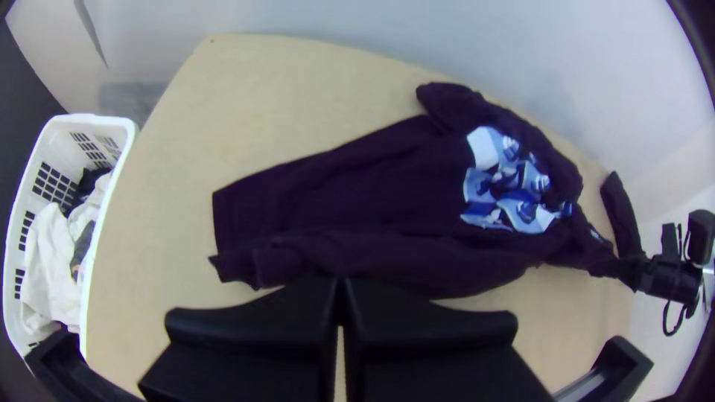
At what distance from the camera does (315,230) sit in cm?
25.8

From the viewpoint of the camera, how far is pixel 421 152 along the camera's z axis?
0.293m

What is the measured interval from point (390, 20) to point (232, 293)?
0.455m

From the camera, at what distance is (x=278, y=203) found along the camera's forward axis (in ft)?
0.897

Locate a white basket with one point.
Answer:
(112, 135)

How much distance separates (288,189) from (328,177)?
4.7 centimetres

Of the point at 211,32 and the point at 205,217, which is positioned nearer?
the point at 205,217

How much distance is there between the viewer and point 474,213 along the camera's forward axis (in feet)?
0.929

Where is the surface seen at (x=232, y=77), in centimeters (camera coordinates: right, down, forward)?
(-16.4, -19.5, 33.3)

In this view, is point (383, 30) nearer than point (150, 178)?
No

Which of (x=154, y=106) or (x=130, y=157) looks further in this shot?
(x=154, y=106)

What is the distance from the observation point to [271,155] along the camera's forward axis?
11.81 inches

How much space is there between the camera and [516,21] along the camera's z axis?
26.4 centimetres

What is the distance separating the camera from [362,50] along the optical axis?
393 millimetres

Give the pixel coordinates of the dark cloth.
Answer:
[357, 186]

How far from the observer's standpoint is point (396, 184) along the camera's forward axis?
0.933 ft

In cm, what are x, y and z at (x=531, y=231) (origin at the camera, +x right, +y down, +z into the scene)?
(24.5, 3.2, 26.0)

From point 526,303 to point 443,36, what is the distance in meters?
0.449

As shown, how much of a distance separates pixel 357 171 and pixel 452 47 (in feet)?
1.019
